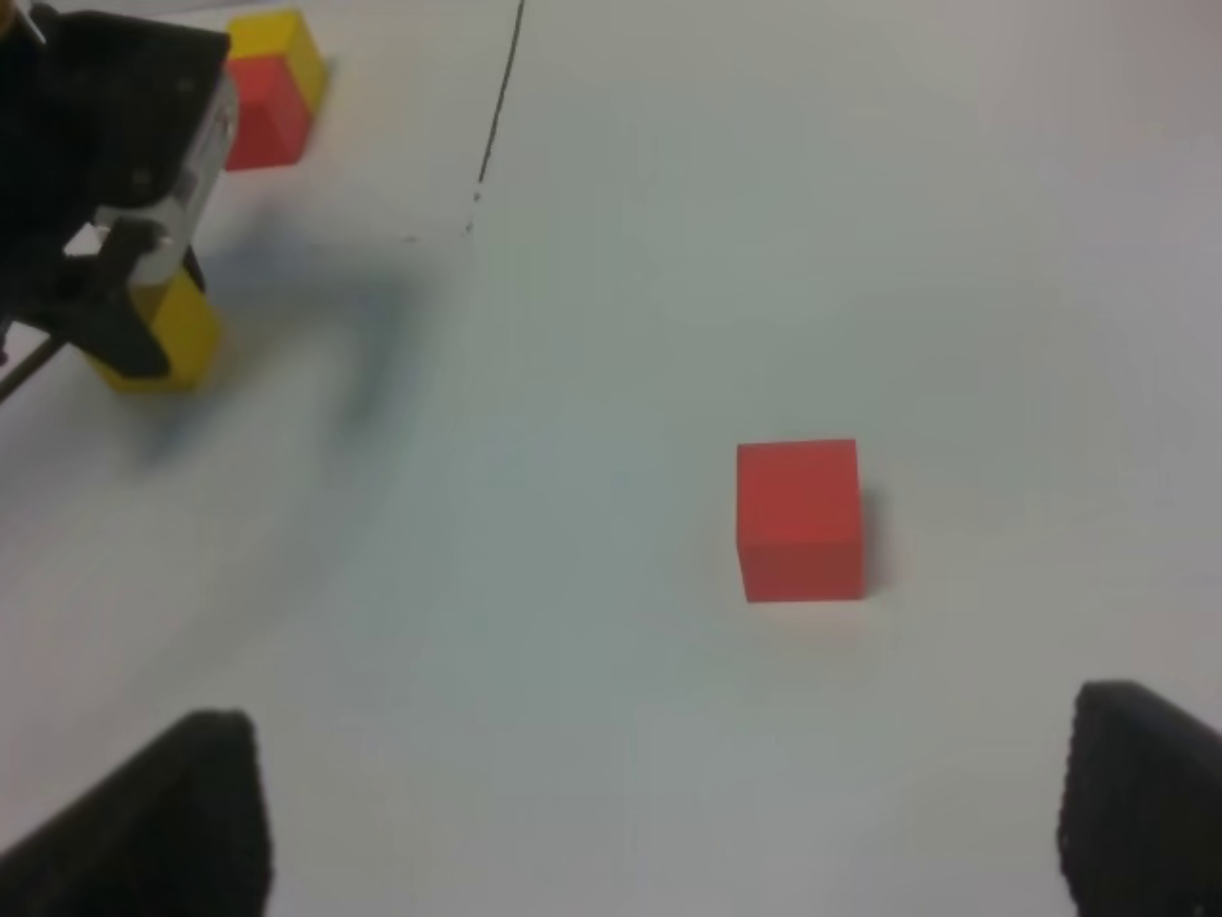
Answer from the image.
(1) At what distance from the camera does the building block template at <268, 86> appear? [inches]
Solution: 22.2 inches.
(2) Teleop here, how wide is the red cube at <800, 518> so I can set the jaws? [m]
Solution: Looks like 0.040 metres.
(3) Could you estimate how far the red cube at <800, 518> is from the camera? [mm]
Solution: Its depth is about 373 millimetres.
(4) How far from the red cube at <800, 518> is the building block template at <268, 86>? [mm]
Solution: It's about 356 millimetres.
